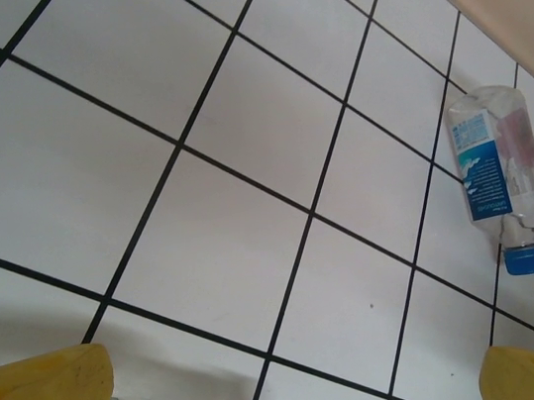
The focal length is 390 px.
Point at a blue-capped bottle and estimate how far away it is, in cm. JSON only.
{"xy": [508, 199], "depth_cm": 31.8}
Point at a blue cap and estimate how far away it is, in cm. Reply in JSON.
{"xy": [526, 259], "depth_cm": 32.7}
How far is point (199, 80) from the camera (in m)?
0.257
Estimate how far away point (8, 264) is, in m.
0.187
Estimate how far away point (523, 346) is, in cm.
35.5
